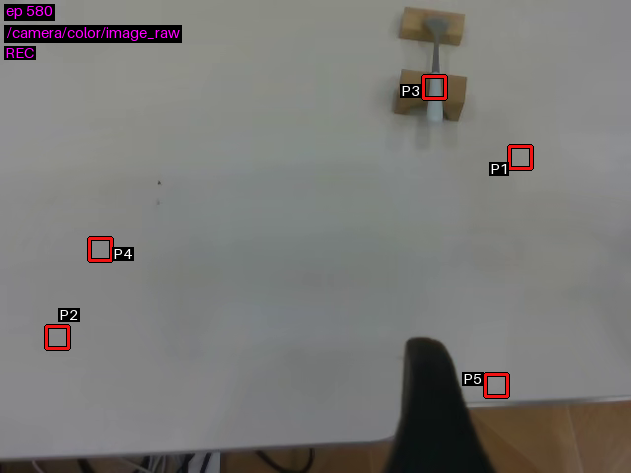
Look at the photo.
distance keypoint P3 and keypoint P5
26.4 cm.
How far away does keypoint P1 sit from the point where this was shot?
54.6 cm.
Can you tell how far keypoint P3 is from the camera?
54.3 cm.
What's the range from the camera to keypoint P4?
51.1 cm.
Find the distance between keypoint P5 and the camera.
46.1 cm.
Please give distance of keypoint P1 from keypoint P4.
37.5 cm.
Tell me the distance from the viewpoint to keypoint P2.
48.0 cm.
